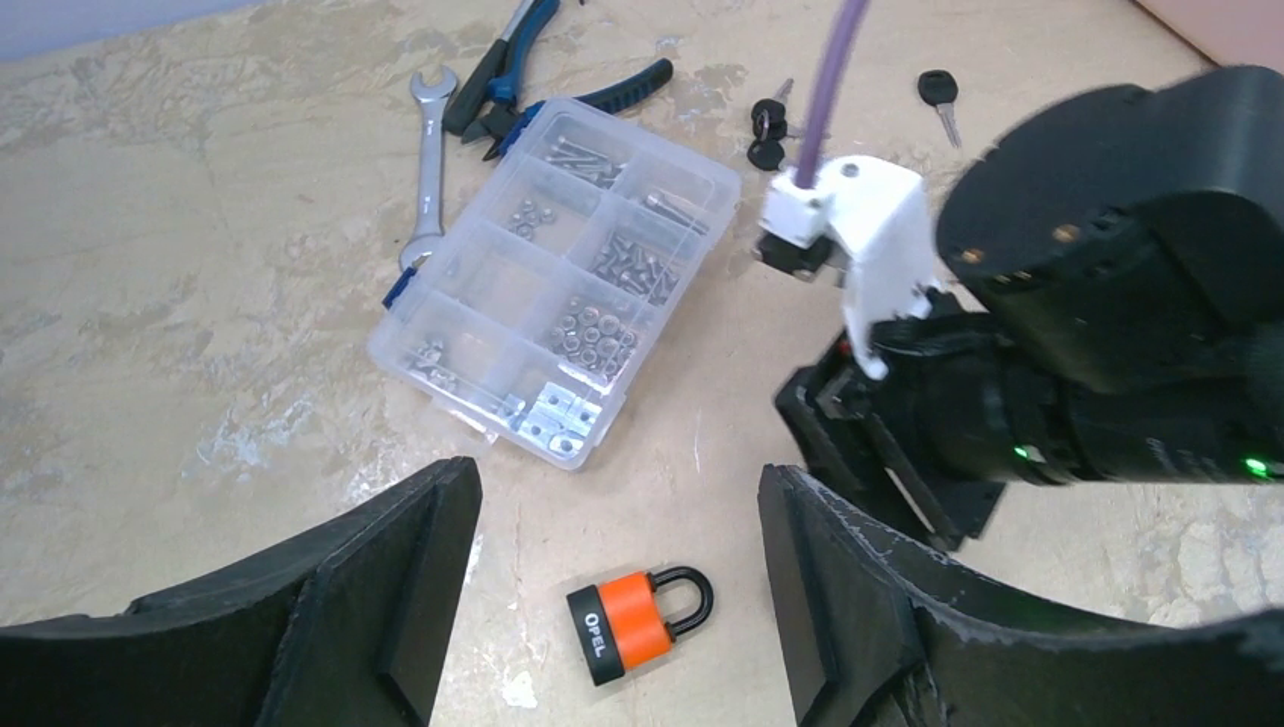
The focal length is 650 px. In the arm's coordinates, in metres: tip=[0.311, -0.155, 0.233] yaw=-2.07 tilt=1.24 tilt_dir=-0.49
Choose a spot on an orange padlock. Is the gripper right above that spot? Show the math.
Orange padlock: at (626, 632)
Where the gripper would land: (640, 568)
Error right in the picture ≈ -0.007 m
Error up in the picture ≈ -0.031 m
Picture right, in the arm's axes = (cos(yaw), sin(yaw)) = (cos(-2.07), sin(-2.07)) = (-0.479, -0.878)
Picture up, in the arm's axes = (-sin(yaw), cos(yaw)) = (0.878, -0.479)
Move = error right · picture right + error up · picture up = -0.007 · (-0.479, -0.878) + (-0.031) · (0.878, -0.479) = (-0.024, 0.021) m
Goal = tip + move = (0.311, -0.155) + (-0.024, 0.021) = (0.287, -0.134) m
Length of the move = √((-0.024)² + 0.021²) = 0.032 m
Lined up (within 0.02 m)? 0.032 ≥ 0.02, so no
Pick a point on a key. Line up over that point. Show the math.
Key: at (938, 87)
Where the gripper would land: (640, 568)
Error right in the picture ≈ 0.207 m
Error up in the picture ≈ 0.327 m
Picture right, in the arm's axes = (cos(yaw), sin(yaw)) = (cos(-2.07), sin(-2.07)) = (-0.479, -0.878)
Picture up, in the arm's axes = (-sin(yaw), cos(yaw)) = (0.878, -0.479)
Move = error right · picture right + error up · picture up = 0.207 · (-0.479, -0.878) + 0.327 · (0.878, -0.479) = (0.188, -0.338) m
Goal = tip + move = (0.311, -0.155) + (0.188, -0.338) = (0.499, -0.493) m
Length of the move = √(0.188² + (-0.338)²) = 0.387 m
Lined up already (within 0.02 m)? 0.387 ≥ 0.02, so no
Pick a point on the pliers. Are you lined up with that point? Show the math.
Pliers: at (501, 124)
Where the gripper would land: (640, 568)
Error right in the picture ≈ -0.095 m
Error up in the picture ≈ 0.282 m
Picture right, in the arm's axes = (cos(yaw), sin(yaw)) = (cos(-2.07), sin(-2.07)) = (-0.479, -0.878)
Picture up, in the arm's axes = (-sin(yaw), cos(yaw)) = (0.878, -0.479)
Move = error right · picture right + error up · picture up = -0.095 · (-0.479, -0.878) + 0.282 · (0.878, -0.479) = (0.293, -0.052) m
Goal = tip + move = (0.311, -0.155) + (0.293, -0.052) = (0.604, -0.207) m
Length of the move = √(0.293² + (-0.052)²) = 0.298 m
Lined up (within 0.02 m)? 0.298 ≥ 0.02, so no
